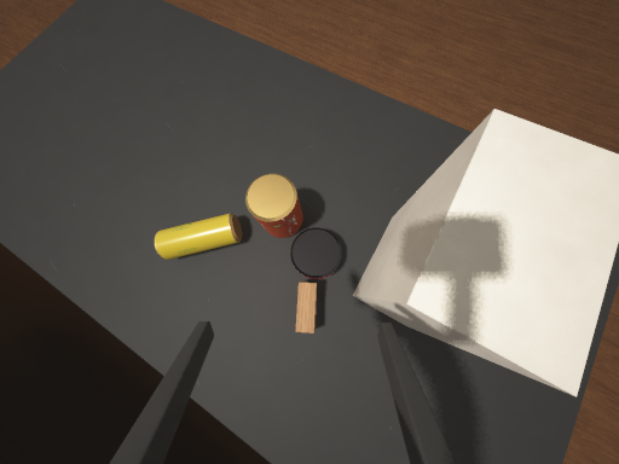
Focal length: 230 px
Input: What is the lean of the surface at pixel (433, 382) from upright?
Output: 90 degrees
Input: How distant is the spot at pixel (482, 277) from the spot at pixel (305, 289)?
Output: 25.0 centimetres
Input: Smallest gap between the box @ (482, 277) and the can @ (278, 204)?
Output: 13.7 centimetres
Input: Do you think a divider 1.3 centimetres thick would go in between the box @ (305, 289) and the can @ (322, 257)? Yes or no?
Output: no
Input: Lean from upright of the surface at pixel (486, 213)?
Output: 90 degrees
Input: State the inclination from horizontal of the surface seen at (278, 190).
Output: 0 degrees
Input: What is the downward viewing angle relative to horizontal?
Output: 75 degrees
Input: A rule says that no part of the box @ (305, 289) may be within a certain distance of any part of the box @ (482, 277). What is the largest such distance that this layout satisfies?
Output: 6.1 centimetres
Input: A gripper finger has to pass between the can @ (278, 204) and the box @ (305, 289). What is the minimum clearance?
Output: 8.4 centimetres
